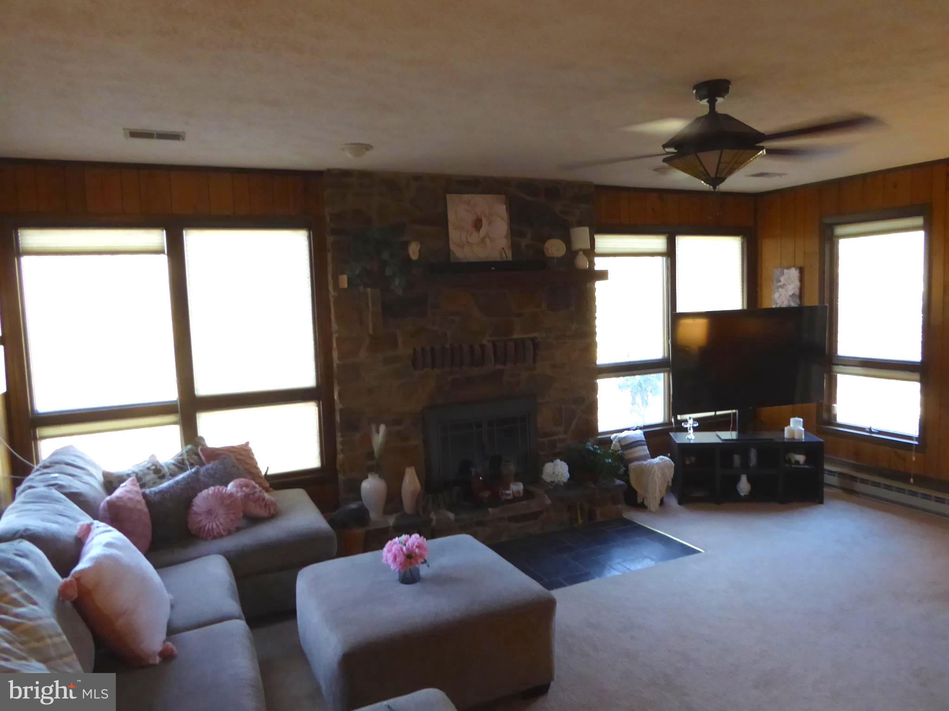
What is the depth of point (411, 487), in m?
4.197
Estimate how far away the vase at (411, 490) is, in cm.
426.1
